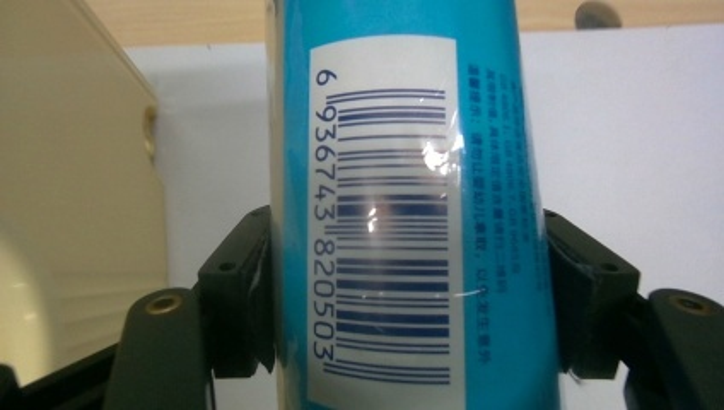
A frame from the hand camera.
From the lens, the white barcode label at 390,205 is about 2.5in away.
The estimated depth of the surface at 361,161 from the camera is 2.5in.
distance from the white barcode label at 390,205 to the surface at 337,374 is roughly 1.2in
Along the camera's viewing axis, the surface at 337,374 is 2.5in out.
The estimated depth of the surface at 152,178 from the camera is 9.3in.
